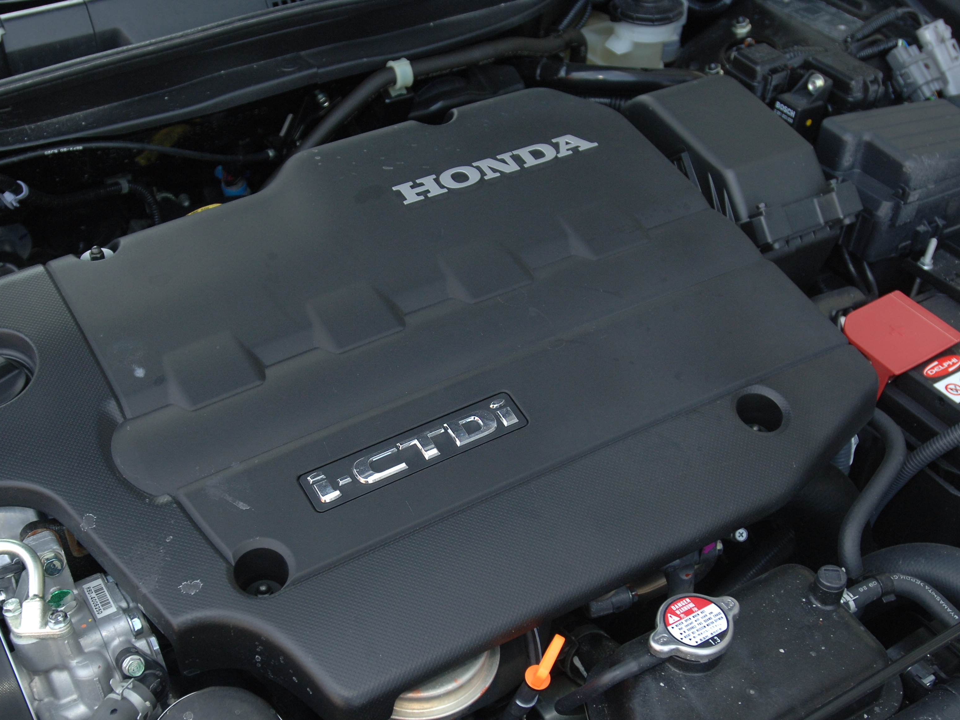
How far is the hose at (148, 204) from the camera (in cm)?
125.1
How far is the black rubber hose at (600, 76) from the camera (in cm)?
143.8
